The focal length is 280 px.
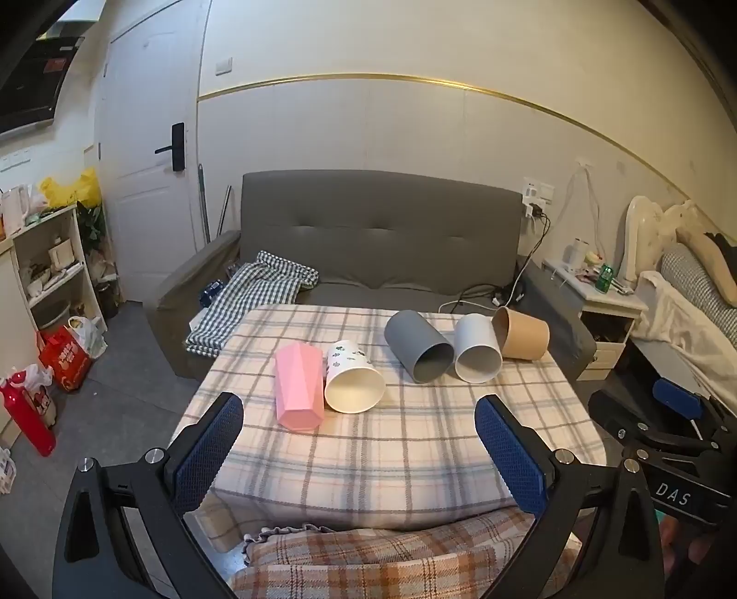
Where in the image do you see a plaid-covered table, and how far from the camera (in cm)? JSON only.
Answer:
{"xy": [392, 443], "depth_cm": 30.4}

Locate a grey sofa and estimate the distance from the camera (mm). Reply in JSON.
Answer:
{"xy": [378, 240], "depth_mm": 1055}

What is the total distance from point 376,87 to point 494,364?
1099mm

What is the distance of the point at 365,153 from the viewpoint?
101.2cm

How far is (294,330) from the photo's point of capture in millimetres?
491

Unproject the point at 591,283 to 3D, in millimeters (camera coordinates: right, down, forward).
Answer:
(985, -140, 894)

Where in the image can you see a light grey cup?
(478,348)

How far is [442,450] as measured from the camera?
11.53 inches

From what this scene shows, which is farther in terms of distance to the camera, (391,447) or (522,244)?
(522,244)

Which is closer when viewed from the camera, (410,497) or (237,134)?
(410,497)

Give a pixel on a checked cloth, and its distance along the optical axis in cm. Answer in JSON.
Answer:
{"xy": [249, 295], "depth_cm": 88.9}

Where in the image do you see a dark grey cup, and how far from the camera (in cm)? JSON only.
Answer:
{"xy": [418, 346], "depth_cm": 36.9}

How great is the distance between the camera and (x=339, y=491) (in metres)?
0.246

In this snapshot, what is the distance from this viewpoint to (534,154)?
0.904m

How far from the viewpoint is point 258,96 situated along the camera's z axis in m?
0.893

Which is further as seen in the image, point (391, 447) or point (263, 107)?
point (263, 107)

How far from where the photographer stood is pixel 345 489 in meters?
0.250

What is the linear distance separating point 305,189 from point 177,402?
978mm

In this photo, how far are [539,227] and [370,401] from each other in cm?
119.7

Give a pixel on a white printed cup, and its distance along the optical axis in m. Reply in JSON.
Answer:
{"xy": [353, 385], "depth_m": 0.349}

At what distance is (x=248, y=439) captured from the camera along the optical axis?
0.955 ft

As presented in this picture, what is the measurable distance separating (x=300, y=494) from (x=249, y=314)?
0.372m

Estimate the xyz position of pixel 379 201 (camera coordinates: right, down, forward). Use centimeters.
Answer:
(7.9, -43.1, 100.5)
